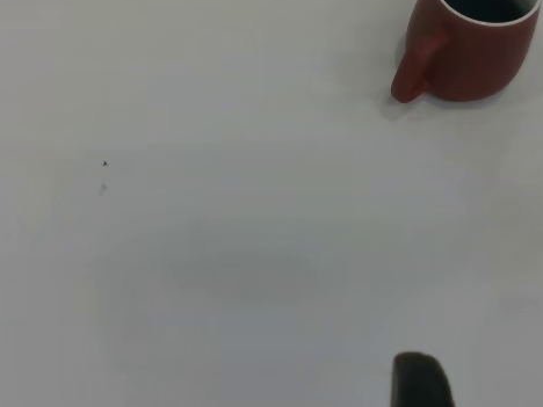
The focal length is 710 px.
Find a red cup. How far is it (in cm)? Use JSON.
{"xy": [470, 30], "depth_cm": 48.3}
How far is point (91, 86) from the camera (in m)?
0.573
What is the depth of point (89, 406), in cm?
46.2
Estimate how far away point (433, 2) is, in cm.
49.4
